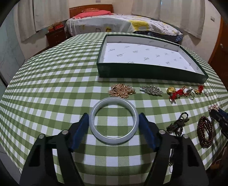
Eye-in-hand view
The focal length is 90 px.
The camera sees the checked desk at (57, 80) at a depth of 0.172 m.
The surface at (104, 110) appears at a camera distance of 0.130 m.
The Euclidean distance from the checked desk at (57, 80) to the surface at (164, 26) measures 1.436 m.
